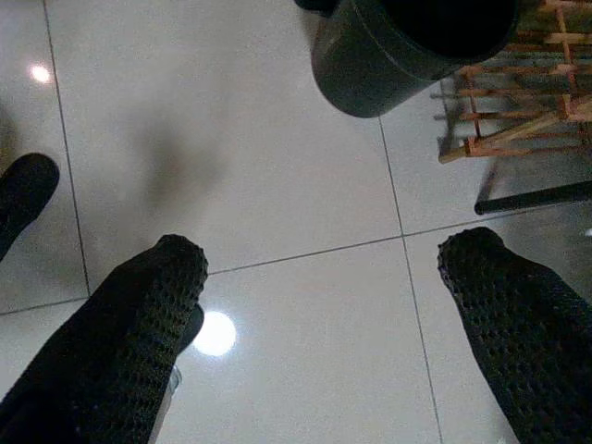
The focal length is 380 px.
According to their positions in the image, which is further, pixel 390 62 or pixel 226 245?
pixel 226 245

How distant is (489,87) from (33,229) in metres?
0.913

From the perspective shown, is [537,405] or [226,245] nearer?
[537,405]

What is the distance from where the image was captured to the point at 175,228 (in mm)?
620

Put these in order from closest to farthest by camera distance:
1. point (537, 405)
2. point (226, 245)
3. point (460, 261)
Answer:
point (537, 405) < point (460, 261) < point (226, 245)

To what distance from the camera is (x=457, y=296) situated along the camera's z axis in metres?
0.094

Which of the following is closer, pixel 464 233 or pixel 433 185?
pixel 464 233

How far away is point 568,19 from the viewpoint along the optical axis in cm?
55.1

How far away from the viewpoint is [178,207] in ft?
2.047

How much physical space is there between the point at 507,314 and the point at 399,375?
69.1 cm

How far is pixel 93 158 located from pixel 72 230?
0.396ft

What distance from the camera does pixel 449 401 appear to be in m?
0.702

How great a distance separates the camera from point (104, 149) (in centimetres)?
60.4

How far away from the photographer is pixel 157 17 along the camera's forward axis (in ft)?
2.108

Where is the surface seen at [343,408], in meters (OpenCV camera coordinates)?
(0.087, 0.348, 0.667)

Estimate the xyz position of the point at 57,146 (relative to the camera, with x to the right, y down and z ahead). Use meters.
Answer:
(-0.381, -0.112, 0.590)

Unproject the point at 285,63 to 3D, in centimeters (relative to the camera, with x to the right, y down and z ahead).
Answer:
(-1.9, -29.0, 69.9)

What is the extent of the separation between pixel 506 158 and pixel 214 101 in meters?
0.634

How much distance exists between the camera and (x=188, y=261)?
0.301 feet

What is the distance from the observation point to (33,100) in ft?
1.927

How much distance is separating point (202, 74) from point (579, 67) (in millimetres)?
579

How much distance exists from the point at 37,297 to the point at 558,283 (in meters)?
0.670

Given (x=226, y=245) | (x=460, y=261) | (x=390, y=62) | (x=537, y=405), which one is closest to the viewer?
(x=537, y=405)
